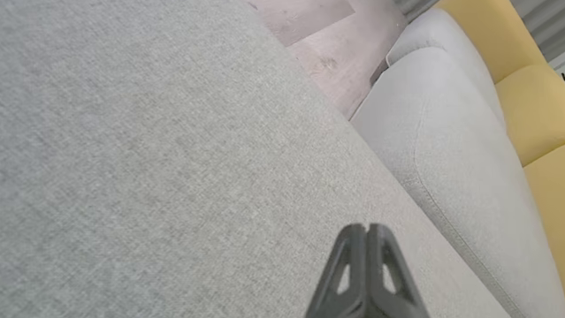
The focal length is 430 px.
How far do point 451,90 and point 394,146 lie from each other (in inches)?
18.22

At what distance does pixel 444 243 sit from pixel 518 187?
69.8cm

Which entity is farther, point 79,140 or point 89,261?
point 79,140

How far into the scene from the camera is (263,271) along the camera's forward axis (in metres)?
0.194

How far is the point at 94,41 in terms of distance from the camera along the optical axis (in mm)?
210

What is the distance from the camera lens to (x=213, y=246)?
18.4cm

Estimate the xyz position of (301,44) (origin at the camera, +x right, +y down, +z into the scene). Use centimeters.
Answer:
(6.8, -36.9, 145.2)

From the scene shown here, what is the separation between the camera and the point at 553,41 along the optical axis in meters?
3.086

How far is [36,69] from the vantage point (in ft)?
0.590

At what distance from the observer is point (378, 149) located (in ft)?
2.229

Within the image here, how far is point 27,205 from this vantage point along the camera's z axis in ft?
0.480

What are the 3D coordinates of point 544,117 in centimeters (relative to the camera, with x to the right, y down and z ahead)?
(110.9, -18.6, 169.8)

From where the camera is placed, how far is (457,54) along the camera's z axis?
1658 millimetres

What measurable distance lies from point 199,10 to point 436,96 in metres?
0.724

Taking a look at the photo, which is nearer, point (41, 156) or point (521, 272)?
point (41, 156)

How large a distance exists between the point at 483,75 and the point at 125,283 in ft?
6.738

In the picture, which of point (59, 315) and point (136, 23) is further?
point (136, 23)

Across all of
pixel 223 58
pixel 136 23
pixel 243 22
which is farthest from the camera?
pixel 243 22

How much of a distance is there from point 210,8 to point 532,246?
725 millimetres

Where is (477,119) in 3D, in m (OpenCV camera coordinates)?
(0.480, -0.101, 1.019)

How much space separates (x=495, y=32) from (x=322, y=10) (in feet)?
4.163

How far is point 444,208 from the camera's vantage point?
576 millimetres

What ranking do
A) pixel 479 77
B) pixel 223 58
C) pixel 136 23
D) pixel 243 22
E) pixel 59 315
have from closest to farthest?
pixel 59 315
pixel 136 23
pixel 223 58
pixel 243 22
pixel 479 77
